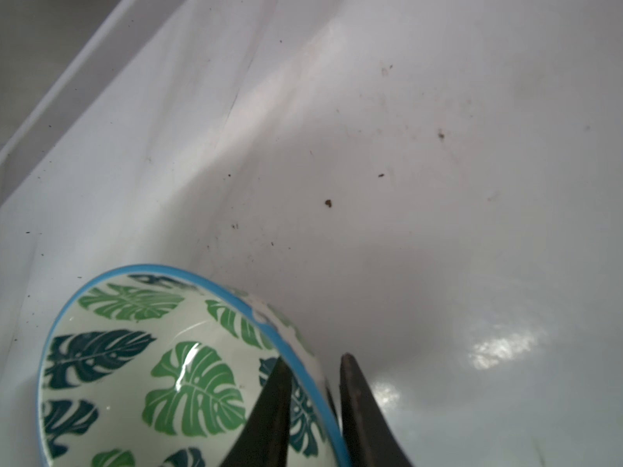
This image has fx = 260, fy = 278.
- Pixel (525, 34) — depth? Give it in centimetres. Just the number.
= 8.7
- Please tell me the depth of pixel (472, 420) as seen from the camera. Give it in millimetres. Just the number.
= 104
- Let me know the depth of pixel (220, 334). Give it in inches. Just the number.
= 5.2
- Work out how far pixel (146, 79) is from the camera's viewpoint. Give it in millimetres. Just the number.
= 141
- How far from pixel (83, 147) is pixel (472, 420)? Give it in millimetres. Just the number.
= 242
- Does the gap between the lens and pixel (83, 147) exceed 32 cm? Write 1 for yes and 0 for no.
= 0
